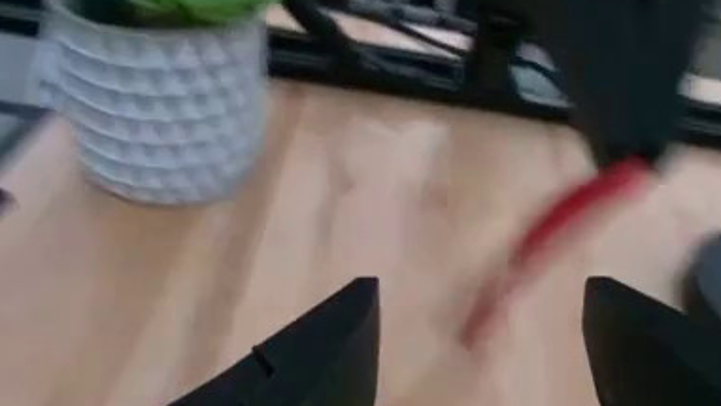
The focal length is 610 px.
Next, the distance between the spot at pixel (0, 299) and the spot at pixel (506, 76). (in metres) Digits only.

0.444

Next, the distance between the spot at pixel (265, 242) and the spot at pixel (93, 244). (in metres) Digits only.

0.104

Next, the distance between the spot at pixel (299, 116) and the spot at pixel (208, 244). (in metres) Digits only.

0.177

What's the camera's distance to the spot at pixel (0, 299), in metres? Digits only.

0.356

